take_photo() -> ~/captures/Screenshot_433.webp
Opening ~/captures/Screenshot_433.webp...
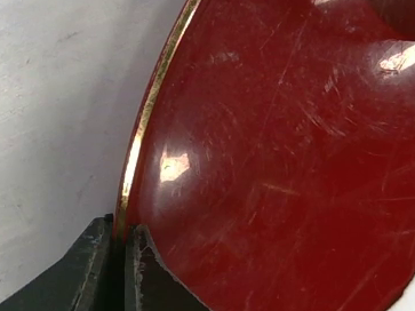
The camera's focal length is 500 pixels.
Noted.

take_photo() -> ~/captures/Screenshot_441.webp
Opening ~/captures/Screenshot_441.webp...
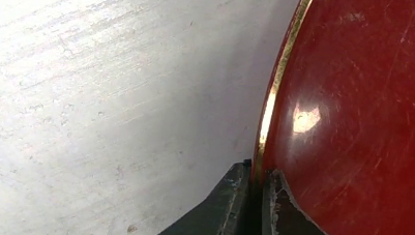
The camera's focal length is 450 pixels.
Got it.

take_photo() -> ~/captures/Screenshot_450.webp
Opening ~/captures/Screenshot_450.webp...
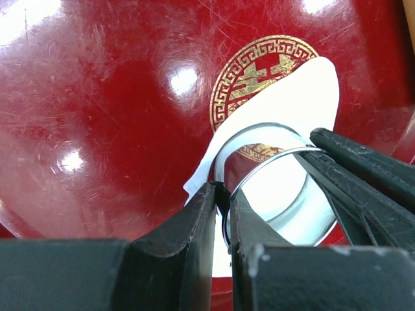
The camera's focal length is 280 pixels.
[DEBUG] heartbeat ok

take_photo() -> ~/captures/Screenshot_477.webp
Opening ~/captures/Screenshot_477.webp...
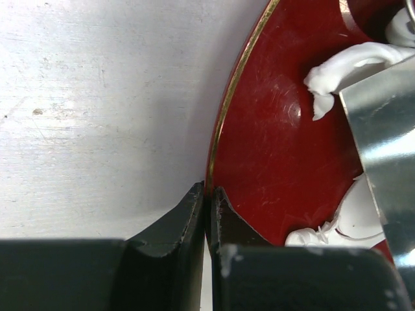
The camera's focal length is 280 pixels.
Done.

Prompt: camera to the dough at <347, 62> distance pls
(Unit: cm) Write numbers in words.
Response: Twelve centimetres.

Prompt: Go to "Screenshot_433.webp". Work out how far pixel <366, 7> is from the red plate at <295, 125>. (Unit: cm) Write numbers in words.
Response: Four centimetres.

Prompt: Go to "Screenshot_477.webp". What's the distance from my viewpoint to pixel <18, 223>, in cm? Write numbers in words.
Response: Fourteen centimetres.

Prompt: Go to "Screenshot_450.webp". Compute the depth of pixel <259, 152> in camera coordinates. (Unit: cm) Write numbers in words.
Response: Thirteen centimetres.

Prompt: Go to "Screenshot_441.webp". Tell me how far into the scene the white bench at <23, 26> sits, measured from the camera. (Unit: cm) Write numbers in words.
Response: Fourteen centimetres.

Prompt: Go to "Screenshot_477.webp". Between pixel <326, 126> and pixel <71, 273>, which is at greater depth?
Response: Pixel <326, 126>.

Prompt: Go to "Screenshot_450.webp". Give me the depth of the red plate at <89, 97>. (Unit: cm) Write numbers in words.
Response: Twelve centimetres.

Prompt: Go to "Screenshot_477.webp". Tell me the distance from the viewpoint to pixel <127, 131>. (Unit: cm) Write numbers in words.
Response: Thirteen centimetres.

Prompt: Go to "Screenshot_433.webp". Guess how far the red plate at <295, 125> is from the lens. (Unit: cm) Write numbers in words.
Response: Sixteen centimetres.

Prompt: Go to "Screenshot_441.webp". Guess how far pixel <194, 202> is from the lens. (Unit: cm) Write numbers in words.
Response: Fifteen centimetres.

